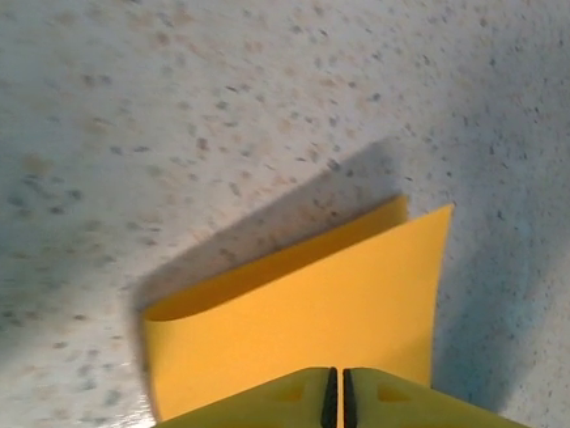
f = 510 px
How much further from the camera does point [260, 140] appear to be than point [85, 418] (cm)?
2.1
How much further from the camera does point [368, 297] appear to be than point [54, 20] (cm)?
6.8
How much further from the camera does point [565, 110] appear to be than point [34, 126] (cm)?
16.3
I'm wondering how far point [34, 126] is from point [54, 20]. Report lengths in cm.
2.0
